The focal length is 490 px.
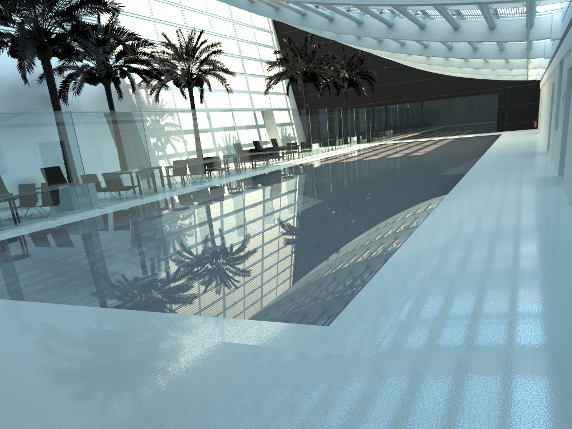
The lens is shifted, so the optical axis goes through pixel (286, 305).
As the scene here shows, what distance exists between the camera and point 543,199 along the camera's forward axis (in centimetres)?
867

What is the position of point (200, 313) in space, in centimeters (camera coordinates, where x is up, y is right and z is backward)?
(-8, -85, -489)

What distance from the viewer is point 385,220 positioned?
27.9 ft

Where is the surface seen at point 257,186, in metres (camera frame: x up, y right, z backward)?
(3.88, -0.93, -15.98)

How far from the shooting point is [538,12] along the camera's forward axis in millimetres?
13081

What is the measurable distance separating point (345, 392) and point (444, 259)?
10.5 ft

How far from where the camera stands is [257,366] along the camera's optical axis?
355 cm

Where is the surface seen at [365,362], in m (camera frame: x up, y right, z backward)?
(-0.40, 0.56, -3.44)

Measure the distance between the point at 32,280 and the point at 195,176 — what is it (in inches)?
484

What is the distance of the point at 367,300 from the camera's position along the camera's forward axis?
4.73 meters

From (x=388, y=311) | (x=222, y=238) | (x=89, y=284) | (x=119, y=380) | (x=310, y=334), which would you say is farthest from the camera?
(x=222, y=238)

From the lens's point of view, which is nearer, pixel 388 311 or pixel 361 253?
pixel 388 311

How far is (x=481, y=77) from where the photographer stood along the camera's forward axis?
34.9 metres

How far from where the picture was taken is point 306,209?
10546 millimetres

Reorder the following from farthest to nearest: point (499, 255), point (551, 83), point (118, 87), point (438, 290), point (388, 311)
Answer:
point (118, 87) > point (551, 83) > point (499, 255) > point (438, 290) > point (388, 311)

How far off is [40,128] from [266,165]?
1234cm

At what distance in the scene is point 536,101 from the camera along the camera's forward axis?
34.5 metres

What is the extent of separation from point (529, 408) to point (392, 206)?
295 inches

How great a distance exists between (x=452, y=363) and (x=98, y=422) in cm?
233

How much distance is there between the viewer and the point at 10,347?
4368mm

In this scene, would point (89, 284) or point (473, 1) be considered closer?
point (89, 284)

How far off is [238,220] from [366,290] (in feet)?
18.0

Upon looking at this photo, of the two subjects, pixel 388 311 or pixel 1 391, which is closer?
pixel 1 391
